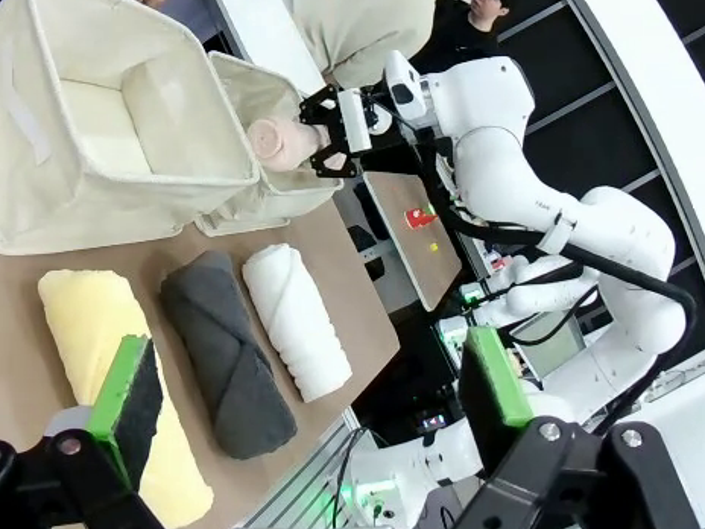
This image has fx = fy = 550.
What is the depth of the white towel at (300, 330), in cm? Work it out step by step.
Physical span ≈ 21.0 cm
Endpoints: (263, 248), (328, 392)
Span in pixels = √((328 - 263)² + (392 - 248)²) = 158 px
Distance = focal length × physical span / span in pixels = 550 × 21.0 / 158 = 73.1 cm
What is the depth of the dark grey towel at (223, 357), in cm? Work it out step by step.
Physical span ≈ 7.2 cm
Endpoints: (193, 370), (258, 344)
Span in pixels = √((258 - 193)² + (370 - 344)²) = 70 px
Distance = focal length × physical span / span in pixels = 550 × 7.2 / 70 = 56.6 cm
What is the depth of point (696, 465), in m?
2.607
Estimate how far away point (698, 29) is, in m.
3.287
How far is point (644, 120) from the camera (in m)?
3.665
